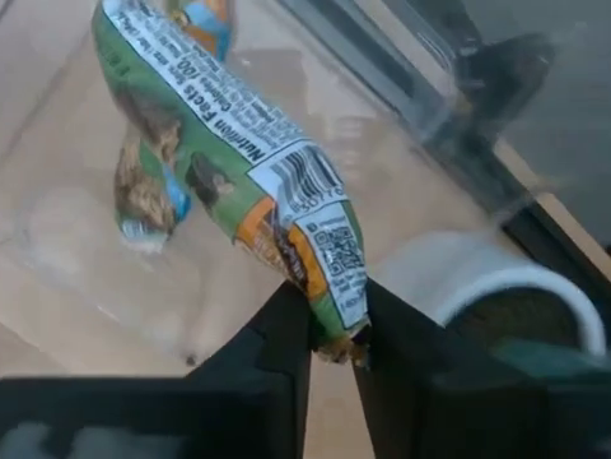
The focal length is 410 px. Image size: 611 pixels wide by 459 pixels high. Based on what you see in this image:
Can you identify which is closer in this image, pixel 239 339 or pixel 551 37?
pixel 239 339

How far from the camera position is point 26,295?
0.730 ft

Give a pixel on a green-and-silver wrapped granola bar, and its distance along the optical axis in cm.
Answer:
(238, 158), 8.3 cm

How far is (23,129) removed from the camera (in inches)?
8.00

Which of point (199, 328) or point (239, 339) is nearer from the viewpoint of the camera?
point (239, 339)

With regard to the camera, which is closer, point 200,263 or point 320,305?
point 320,305

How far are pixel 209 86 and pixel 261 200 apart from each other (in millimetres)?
29

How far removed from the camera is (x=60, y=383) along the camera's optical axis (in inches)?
1.31

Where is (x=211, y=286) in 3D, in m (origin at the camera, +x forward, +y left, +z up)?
(0.240, 0.056, -0.033)

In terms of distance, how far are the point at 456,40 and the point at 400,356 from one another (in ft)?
0.70

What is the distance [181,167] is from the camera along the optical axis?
0.09 metres

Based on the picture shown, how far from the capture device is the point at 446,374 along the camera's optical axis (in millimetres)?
61

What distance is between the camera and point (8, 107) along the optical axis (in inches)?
7.86

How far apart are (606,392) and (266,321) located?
2.03 inches

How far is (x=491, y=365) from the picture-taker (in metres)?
0.07

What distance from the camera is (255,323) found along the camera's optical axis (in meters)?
0.07

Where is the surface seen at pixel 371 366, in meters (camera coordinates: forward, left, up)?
(0.082, -0.013, -0.027)

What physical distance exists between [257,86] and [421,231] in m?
0.13
